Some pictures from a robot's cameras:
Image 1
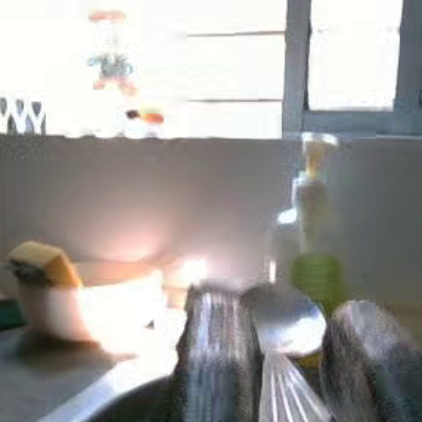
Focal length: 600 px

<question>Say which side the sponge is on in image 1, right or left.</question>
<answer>Left</answer>
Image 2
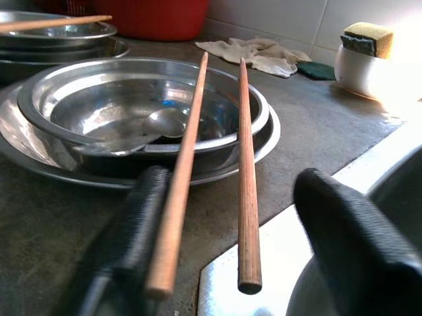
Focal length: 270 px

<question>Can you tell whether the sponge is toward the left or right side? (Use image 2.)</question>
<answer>Right</answer>
